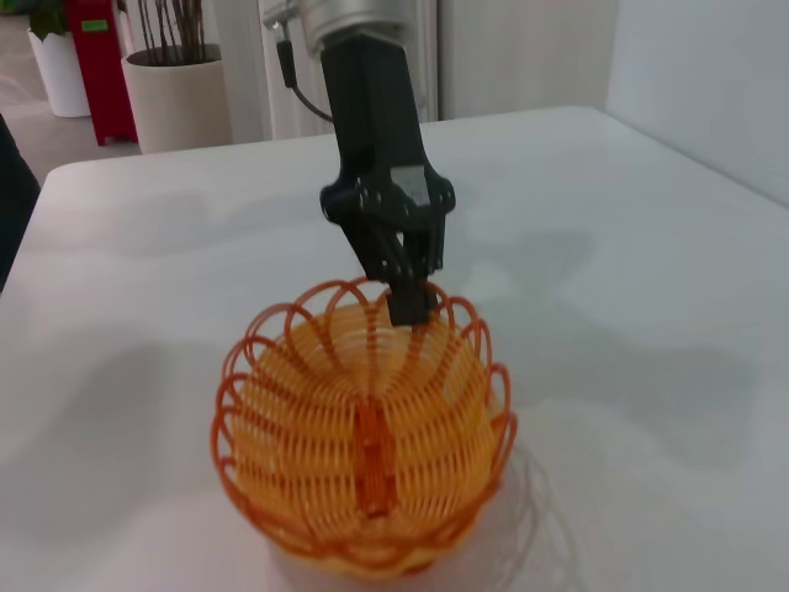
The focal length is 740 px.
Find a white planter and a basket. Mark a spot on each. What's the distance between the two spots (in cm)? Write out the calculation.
White planter: at (56, 54), depth: about 338.3 cm
Basket: at (363, 434), depth: about 35.7 cm
Offset across the image: about 192.3 cm
Depth offset = 338.3 - 35.7 = 302.6 cm
Total distance = sqrt(offset across the image^2 + depth offset^2) = sqrt(192.3^2 + 302.6^2) = 358.5 cm
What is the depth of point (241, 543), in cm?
31.7
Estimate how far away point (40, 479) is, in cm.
35.7
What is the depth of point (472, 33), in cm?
139.6
